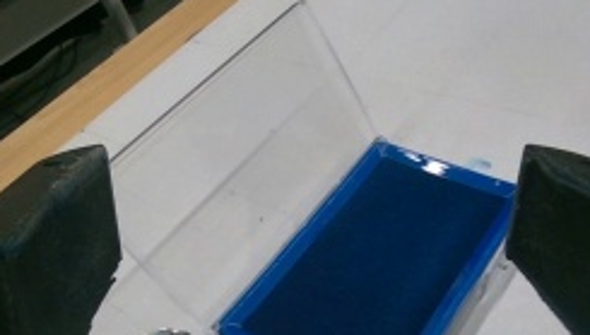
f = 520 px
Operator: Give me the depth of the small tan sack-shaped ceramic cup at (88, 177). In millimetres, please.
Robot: This image doesn't seem to have a small tan sack-shaped ceramic cup in it.
Operator: Do you have the open blue ink pad case in sight?
Robot: yes
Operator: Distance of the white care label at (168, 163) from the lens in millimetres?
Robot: I can't see the white care label here.
